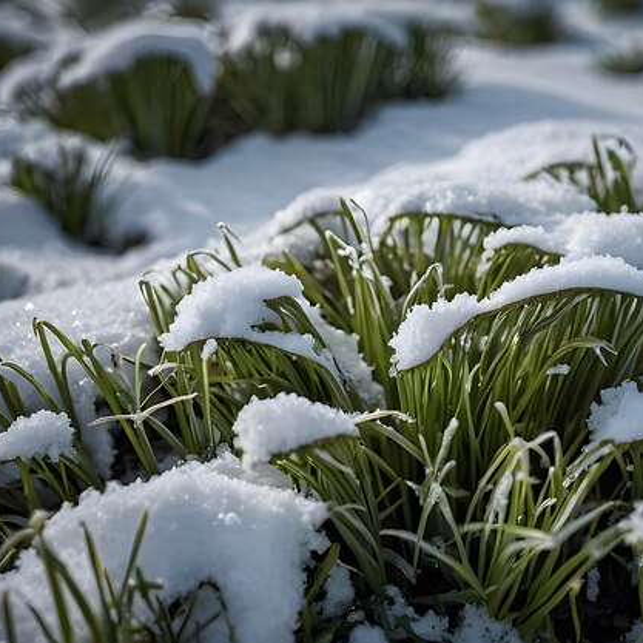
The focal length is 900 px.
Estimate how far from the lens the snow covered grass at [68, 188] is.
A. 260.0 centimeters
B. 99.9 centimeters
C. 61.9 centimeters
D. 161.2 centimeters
C

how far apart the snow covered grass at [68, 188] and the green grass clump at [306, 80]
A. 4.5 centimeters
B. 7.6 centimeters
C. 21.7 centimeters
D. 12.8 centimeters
C

